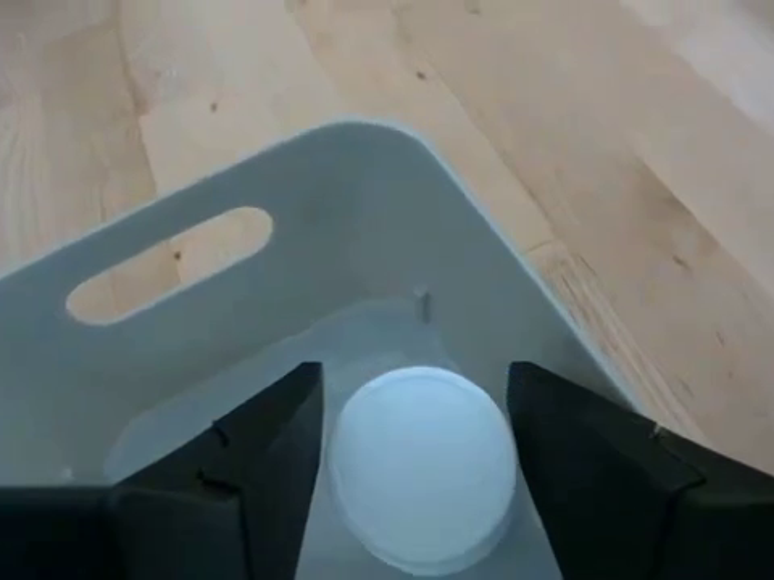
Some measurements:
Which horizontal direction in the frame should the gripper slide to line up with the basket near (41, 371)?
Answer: Left
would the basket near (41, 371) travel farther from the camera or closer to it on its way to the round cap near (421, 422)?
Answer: Closer
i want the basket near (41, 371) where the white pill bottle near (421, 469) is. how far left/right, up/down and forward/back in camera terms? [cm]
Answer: Right: 10 centimetres, down: 1 centimetre, back: 5 centimetres
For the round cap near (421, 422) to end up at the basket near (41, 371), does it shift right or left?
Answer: Left
